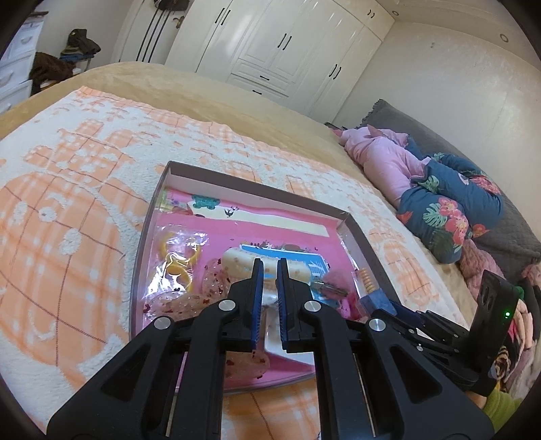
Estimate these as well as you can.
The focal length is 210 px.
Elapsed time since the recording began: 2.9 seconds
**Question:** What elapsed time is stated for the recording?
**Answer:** 2.9 seconds

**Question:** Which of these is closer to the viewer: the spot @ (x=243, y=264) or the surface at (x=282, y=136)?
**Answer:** The spot @ (x=243, y=264).

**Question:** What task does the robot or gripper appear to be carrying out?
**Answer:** It appears to be handling assorted items in an open container on a bed.

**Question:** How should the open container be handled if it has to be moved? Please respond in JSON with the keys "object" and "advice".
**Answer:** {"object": "open container", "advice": "Keep it level and support it firmly so that the loose items inside do not spill."}

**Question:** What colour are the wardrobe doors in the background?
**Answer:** White

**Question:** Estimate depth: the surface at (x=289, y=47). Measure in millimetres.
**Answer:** 1870mm.

